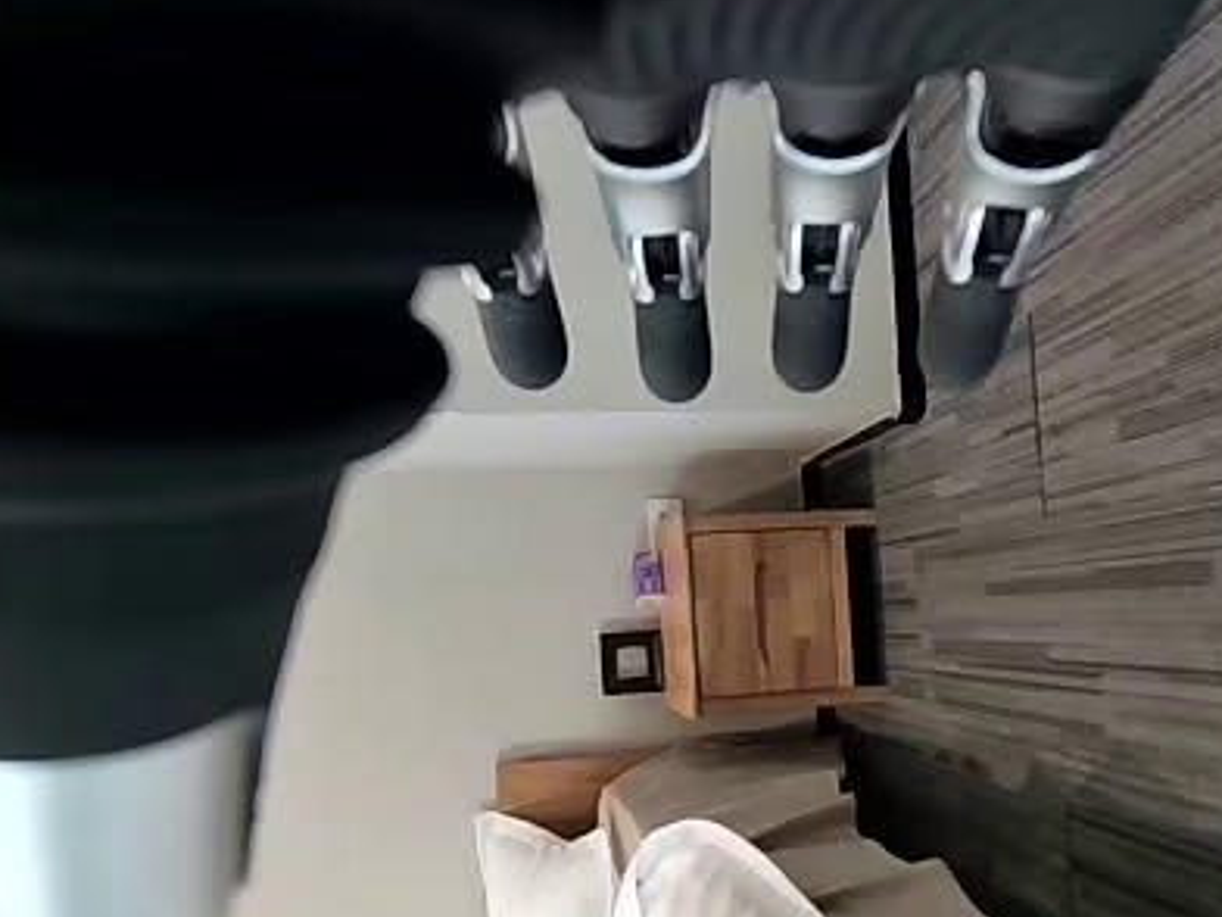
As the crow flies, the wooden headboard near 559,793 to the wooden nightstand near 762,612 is fifty-eight centimetres.
